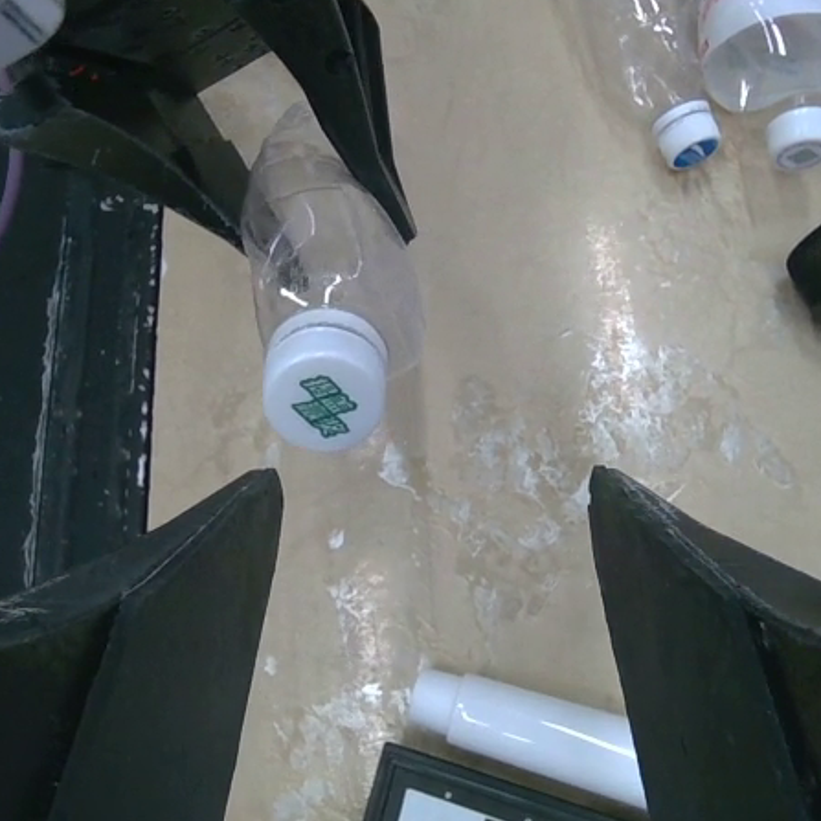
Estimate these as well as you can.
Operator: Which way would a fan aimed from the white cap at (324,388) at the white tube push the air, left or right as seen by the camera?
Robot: right
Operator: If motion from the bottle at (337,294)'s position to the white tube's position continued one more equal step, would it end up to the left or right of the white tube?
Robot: right
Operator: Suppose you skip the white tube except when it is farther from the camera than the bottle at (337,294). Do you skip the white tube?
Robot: no
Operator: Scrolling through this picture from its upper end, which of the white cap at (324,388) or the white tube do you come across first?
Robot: the white cap
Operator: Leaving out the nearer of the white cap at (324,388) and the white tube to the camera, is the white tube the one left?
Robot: yes
